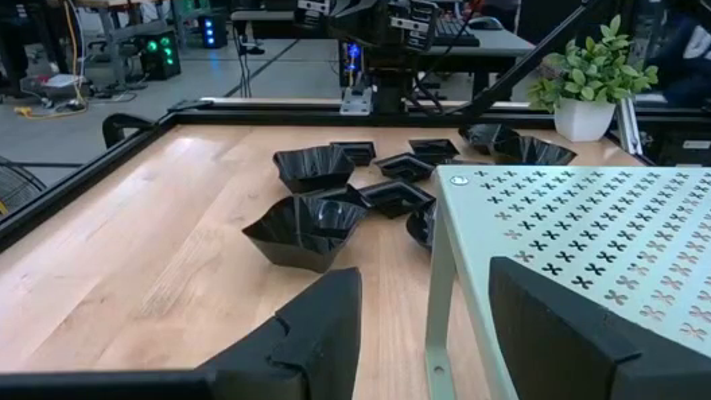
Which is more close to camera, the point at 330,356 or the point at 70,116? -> The point at 330,356
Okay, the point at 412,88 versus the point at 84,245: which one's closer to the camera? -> The point at 84,245
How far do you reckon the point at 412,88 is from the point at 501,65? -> 49.6cm
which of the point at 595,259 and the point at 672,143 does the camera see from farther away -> The point at 672,143
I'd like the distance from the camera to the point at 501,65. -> 111.7cm
